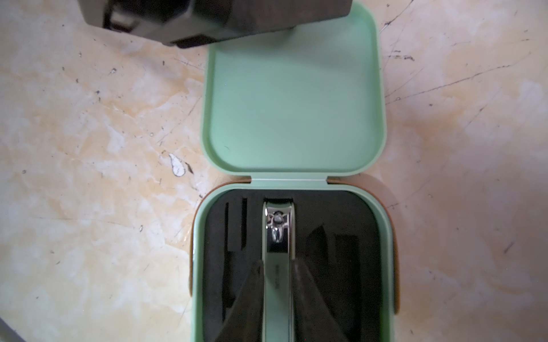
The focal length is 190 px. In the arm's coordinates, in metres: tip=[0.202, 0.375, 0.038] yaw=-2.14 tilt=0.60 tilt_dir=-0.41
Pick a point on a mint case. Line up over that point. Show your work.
Mint case: pixel (385, 251)
Where the gripper would land: (278, 266)
Error right in the picture ≈ 0.062 m
Error up in the picture ≈ 0.009 m
Picture right, in the arm's axes = (cos(yaw), sin(yaw)) = (cos(-2.14), sin(-2.14)) = (-0.539, -0.842)
Picture up, in the arm's axes = (-sin(yaw), cos(yaw)) = (0.842, -0.539)
Move = error right × picture right + error up × picture up = 0.062 × (-0.539, -0.842) + 0.009 × (0.842, -0.539) = (-0.026, -0.057) m
New position = tip + move = (0.202, 0.375) + (-0.026, -0.057) = (0.176, 0.318) m
Distance to move = √((-0.026)² + (-0.057)²) = 0.063 m
Lined up to begin with (within 0.02 m)? 0.063 ≥ 0.02, so no
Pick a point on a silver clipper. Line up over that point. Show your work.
Silver clipper: pixel (278, 236)
Where the gripper would land: (278, 266)
Error right in the picture ≈ 0.001 m
Error up in the picture ≈ 0.016 m
Picture right, in the arm's axes = (cos(yaw), sin(yaw)) = (cos(-2.14), sin(-2.14)) = (-0.539, -0.842)
Picture up, in the arm's axes = (-sin(yaw), cos(yaw)) = (0.842, -0.539)
Move = error right × picture right + error up × picture up = 0.001 × (-0.539, -0.842) + 0.016 × (0.842, -0.539) = (0.013, -0.009) m
New position = tip + move = (0.202, 0.375) + (0.013, -0.009) = (0.215, 0.366) m
Distance to move = √(0.013² + (-0.009)²) = 0.016 m
Lined up to begin with (within 0.02 m)? 0.016 < 0.02, so yes
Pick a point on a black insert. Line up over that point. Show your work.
Black insert: pixel (326, 213)
Where the gripper would land: (278, 266)
Error right in the picture ≈ 0.028 m
Error up in the picture ≈ 0.029 m
Picture right, in the arm's axes = (cos(yaw), sin(yaw)) = (cos(-2.14), sin(-2.14)) = (-0.539, -0.842)
Picture up, in the arm's axes = (-sin(yaw), cos(yaw)) = (0.842, -0.539)
Move = error right × picture right + error up × picture up = 0.028 × (-0.539, -0.842) + 0.029 × (0.842, -0.539) = (0.009, -0.039) m
New position = tip + move = (0.202, 0.375) + (0.009, -0.039) = (0.211, 0.336) m
Distance to move = √(0.009² + (-0.039)²) = 0.040 m
Lined up to begin with (within 0.02 m)? 0.040 ≥ 0.02, so no
